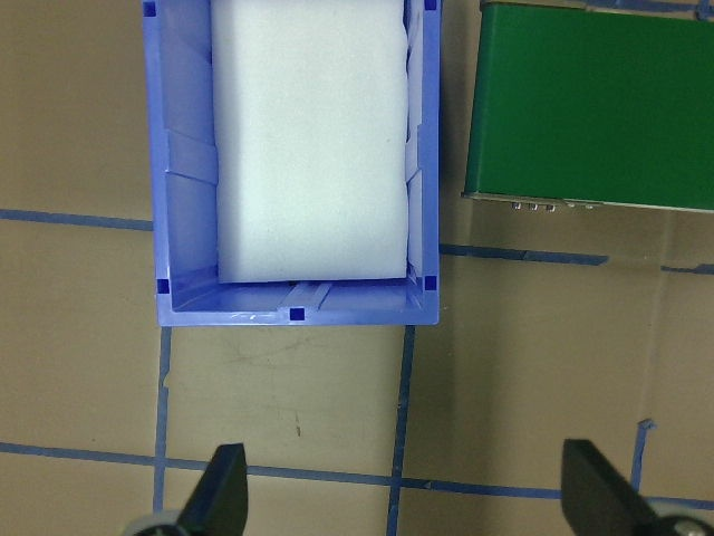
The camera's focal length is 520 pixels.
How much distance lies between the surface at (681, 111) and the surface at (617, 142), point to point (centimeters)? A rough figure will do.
6
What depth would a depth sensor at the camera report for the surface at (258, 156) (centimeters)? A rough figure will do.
46
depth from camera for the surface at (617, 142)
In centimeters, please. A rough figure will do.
42
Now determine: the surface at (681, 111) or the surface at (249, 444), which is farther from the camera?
surface at (249, 444)
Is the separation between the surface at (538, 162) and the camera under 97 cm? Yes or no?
Yes.
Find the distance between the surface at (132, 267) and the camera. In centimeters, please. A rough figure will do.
51
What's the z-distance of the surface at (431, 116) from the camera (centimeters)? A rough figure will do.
36
